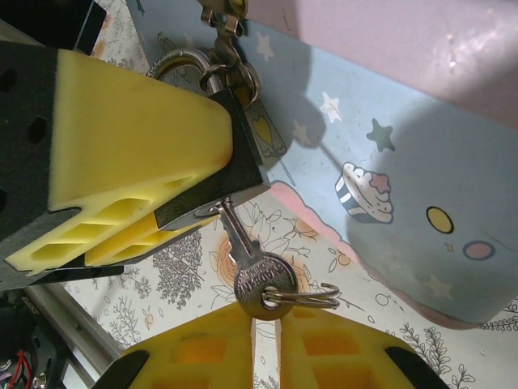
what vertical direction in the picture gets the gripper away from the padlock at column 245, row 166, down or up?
Down

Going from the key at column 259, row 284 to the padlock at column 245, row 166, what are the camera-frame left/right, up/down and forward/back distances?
0.3 centimeters left / 2.9 centimeters up / 0.2 centimeters back

